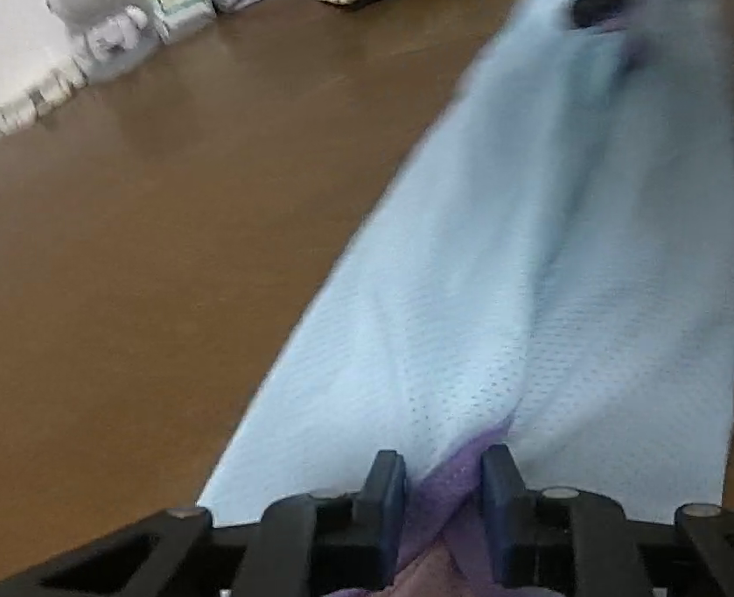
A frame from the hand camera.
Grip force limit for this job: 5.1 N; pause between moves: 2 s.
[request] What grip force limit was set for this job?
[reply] 5.1 N
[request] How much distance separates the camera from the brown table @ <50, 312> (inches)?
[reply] 12.0 in
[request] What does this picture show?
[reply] It shows a black gripper pinching a light blue, mesh-like cloth with a purple section, with a brown surface behind it.
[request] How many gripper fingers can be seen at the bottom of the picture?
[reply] There are two gripper fingers.
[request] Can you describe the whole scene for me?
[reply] A black gripper is holding a piece of fabric above or against a smooth brown surface. The fabric is mostly pale blue with a fine pattern of small holes, and a purple part shows near the gripper. Some blurry pale items sit at the upper left, and a dark object is at the top right.
